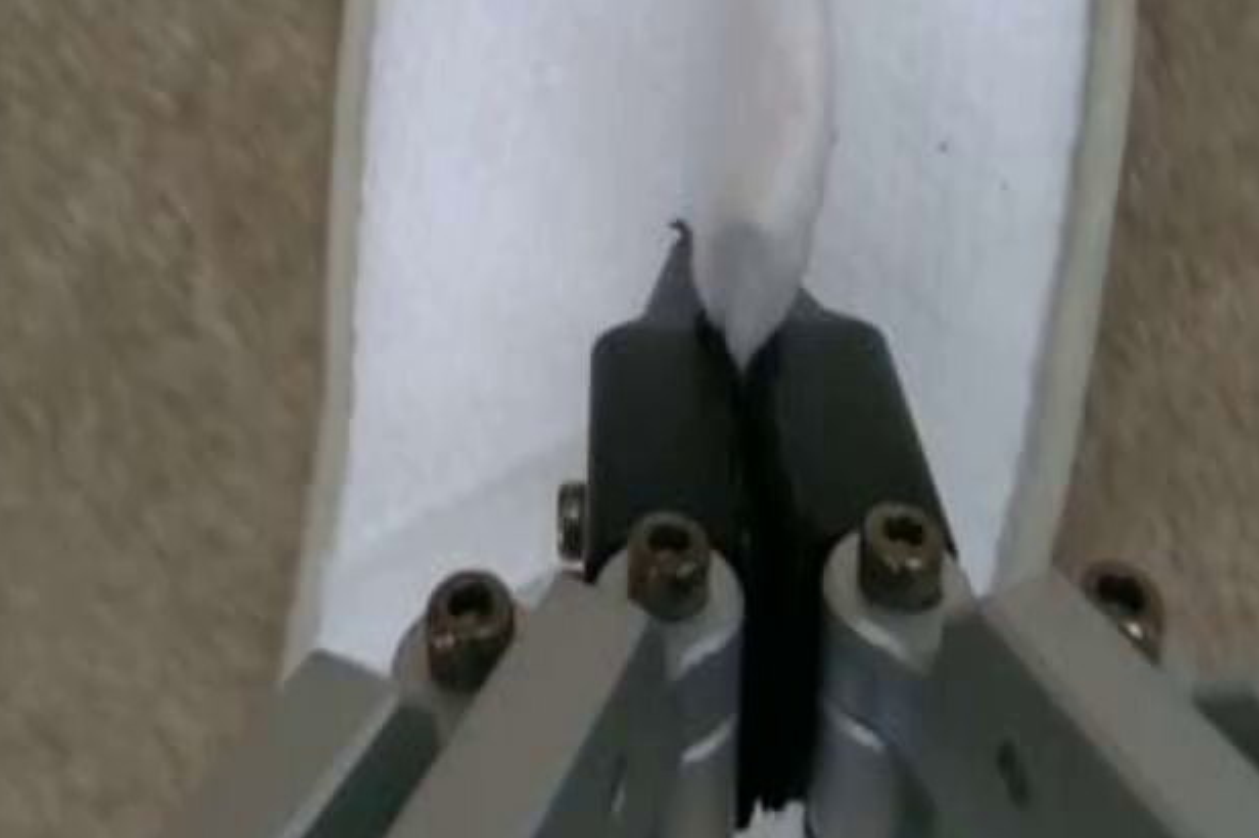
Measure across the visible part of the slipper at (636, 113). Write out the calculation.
Actual size ≈ 12.1 cm
Edge pixels: (339, 86), (1119, 157)
Size in the image = √((1119 − 339)² + (157 − 86)²) = 783 px
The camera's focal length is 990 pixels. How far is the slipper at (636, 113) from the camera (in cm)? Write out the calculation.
Distance from the camera = focal length × actual size ÷ size in the image = 990 × 12.1 ÷ 783 = 15.3 cm
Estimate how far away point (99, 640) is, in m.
0.147
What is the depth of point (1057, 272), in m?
0.144
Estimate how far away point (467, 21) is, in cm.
15.5
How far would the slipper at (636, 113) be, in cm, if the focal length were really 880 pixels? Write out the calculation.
Distance from the camera = focal length × actual size ÷ size in the image = 880 × 12.1 ÷ 783 = 13.6 cm
